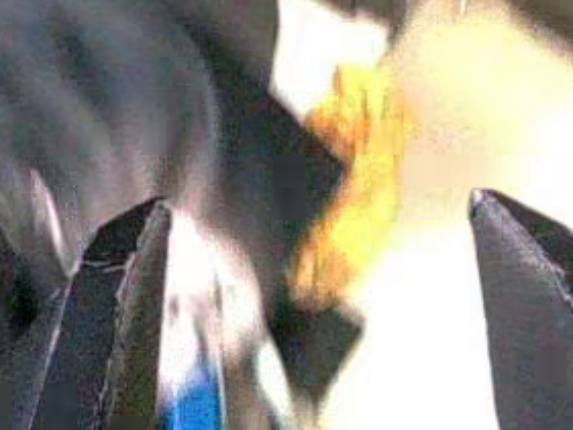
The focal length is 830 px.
Measured in 3D, the distance from point (115, 49) to point (516, 149) is 65.5 centimetres.
The picture puts point (441, 369) at a depth of 78.9 centimetres.
The distance from the camera to point (235, 312) comes out to 26.9 centimetres.
Going straight from point (300, 64) to point (60, 15) covers 61.6 centimetres.
In this image, point (300, 64) is behind point (115, 49) by roughly 60.4 centimetres.
